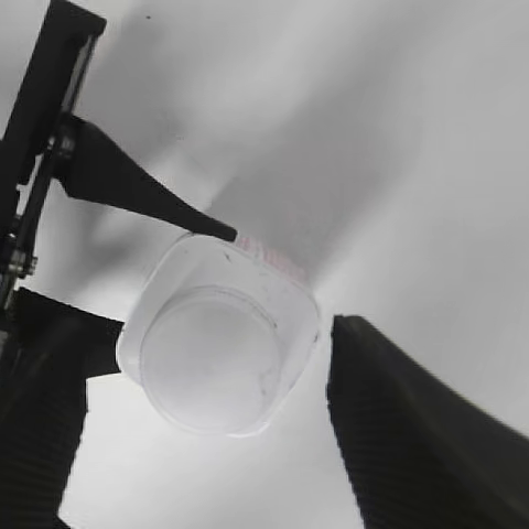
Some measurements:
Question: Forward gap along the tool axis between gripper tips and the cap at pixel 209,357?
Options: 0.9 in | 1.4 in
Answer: 0.9 in

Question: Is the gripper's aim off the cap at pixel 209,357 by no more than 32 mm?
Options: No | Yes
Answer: Yes

